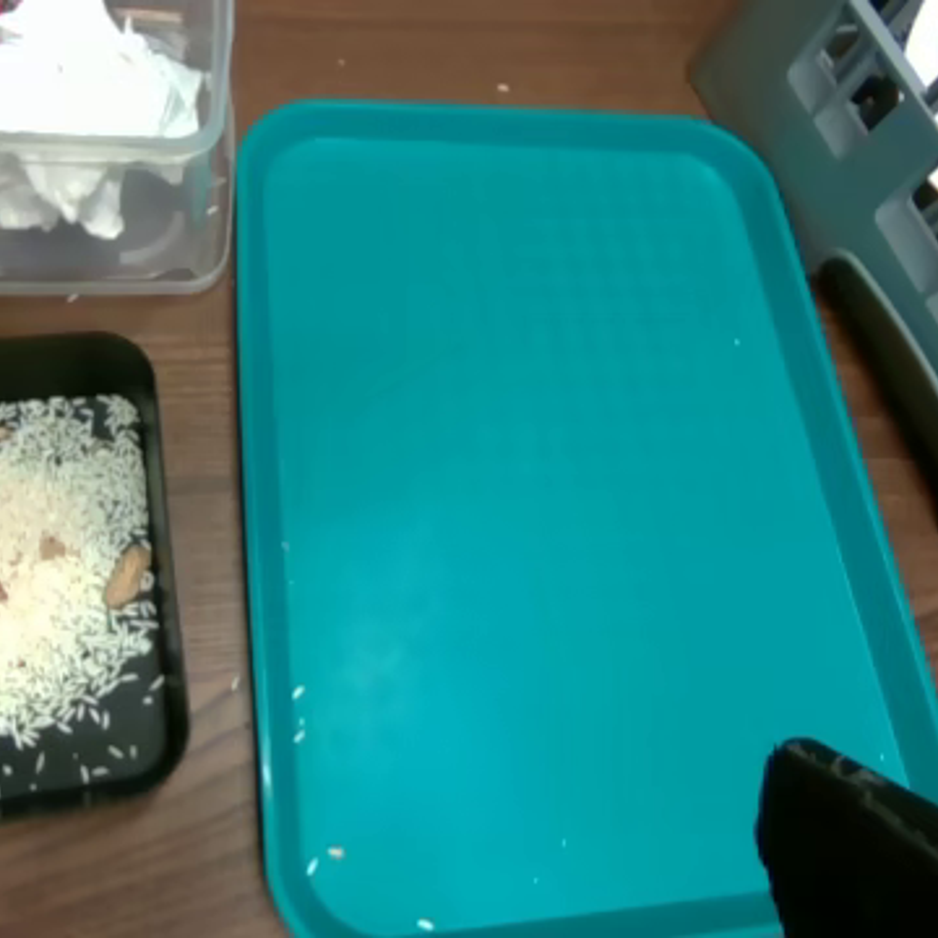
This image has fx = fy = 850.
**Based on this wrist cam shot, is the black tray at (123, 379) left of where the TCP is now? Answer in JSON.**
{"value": true}

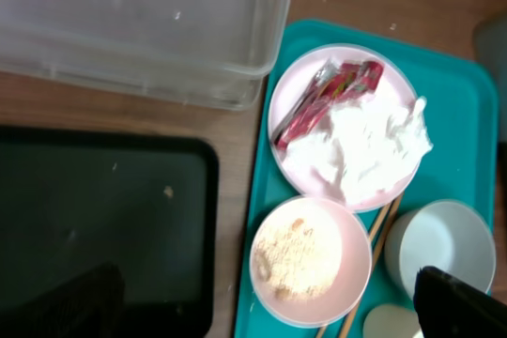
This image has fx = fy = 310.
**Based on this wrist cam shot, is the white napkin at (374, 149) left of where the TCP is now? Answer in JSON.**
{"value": false}

